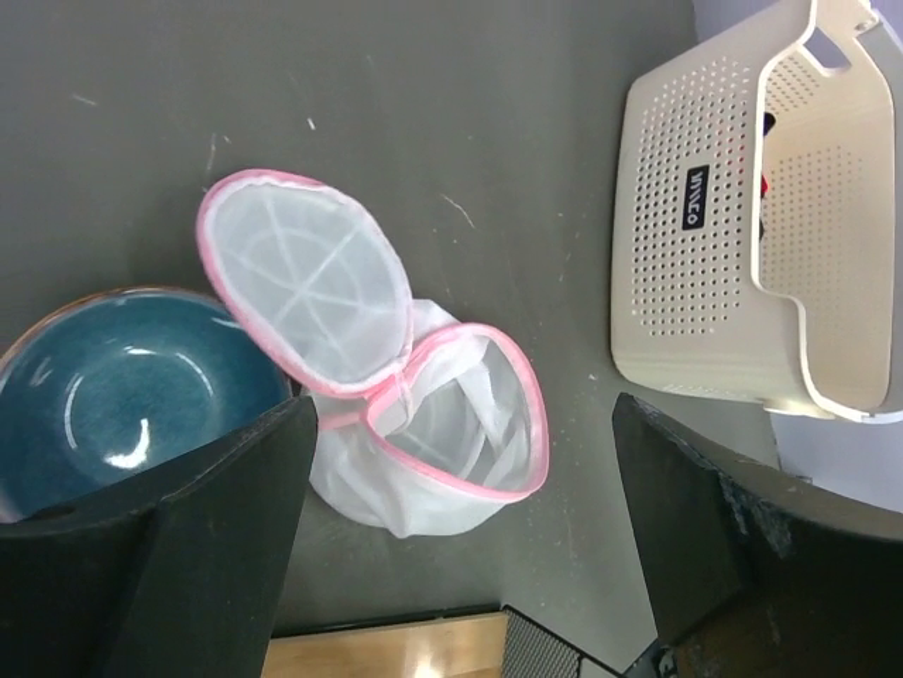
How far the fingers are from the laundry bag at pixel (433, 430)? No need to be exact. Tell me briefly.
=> Around 29 cm, I'd say.
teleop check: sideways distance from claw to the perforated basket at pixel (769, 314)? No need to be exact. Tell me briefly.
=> Just about 24 cm to the right.
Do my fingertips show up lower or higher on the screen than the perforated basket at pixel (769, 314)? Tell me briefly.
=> In the image, the fingertips appear lower than the perforated basket at pixel (769, 314).
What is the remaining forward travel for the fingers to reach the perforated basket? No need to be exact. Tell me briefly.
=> Around 21 cm forward.
